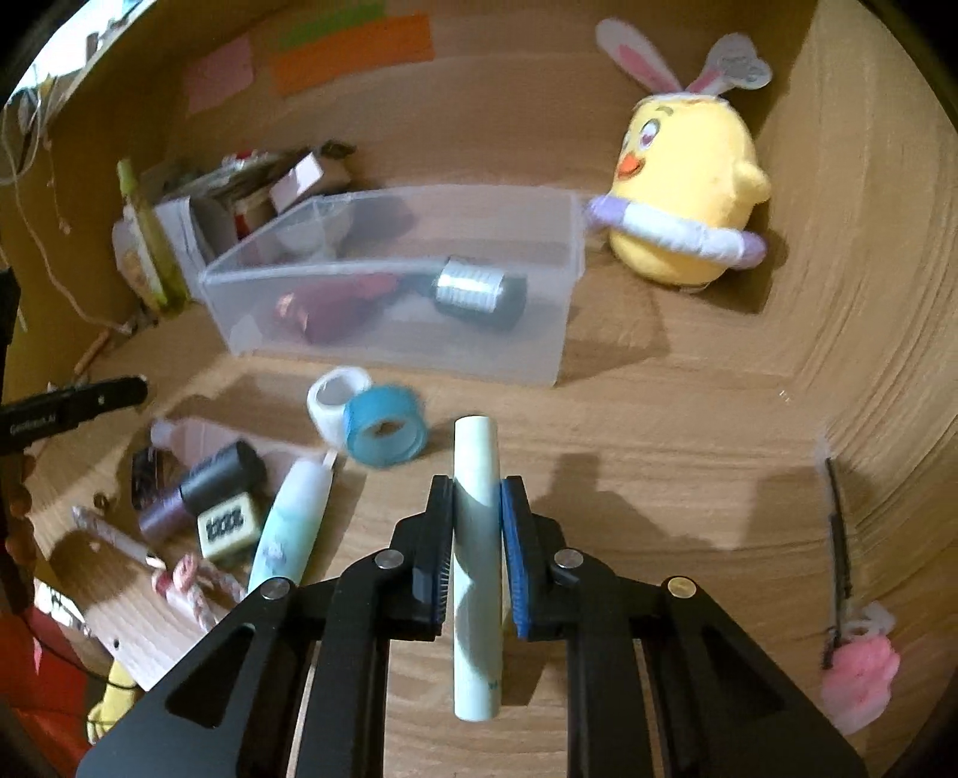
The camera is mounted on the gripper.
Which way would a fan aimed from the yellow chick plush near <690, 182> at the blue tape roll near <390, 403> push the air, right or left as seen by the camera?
Left

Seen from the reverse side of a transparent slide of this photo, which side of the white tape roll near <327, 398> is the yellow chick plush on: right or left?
Left

